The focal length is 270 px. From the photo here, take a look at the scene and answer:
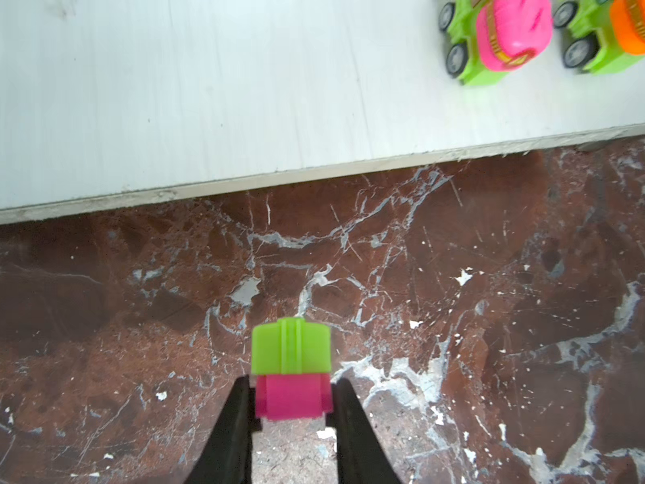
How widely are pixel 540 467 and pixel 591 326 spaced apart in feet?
0.337

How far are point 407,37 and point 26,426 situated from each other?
301 millimetres

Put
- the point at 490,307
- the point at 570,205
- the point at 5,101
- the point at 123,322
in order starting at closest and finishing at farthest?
the point at 5,101 < the point at 123,322 < the point at 490,307 < the point at 570,205

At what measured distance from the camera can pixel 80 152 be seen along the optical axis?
0.112 metres

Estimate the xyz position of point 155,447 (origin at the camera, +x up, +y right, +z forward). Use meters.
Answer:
(-0.117, -0.103, 0.159)

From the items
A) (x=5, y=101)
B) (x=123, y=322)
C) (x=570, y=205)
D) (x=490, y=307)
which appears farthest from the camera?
(x=570, y=205)

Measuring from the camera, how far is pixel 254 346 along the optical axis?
0.289ft

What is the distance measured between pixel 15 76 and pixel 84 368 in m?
0.151

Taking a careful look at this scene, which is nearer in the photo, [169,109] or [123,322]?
[169,109]

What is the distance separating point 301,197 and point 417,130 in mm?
85

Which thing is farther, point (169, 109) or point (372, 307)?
point (372, 307)

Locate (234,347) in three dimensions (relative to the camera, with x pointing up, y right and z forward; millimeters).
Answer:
(-64, -58, 174)

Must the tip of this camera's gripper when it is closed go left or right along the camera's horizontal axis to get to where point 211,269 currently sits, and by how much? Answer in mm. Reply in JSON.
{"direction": "left", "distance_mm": 67}

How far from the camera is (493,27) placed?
12.4 centimetres

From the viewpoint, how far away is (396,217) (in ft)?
0.676

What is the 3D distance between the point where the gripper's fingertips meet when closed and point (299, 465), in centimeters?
11.3

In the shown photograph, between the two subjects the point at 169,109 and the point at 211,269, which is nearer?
the point at 169,109

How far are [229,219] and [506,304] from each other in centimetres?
20.9

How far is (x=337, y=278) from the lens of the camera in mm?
192

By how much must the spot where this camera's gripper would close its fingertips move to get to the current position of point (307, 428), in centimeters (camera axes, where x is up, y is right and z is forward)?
(-6.2, -0.2, 8.2)

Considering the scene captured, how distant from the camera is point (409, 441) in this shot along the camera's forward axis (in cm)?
18.6

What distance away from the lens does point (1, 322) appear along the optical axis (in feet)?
0.497

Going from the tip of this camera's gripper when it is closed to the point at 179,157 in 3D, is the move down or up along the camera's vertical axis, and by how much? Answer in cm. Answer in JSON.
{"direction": "up", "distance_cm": 8.7}

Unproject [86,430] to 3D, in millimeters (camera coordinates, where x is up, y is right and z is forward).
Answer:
(-107, -143, 153)

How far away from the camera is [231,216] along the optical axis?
185 millimetres

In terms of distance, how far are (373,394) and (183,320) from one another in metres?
0.134

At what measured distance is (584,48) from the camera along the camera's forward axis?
6.13 inches
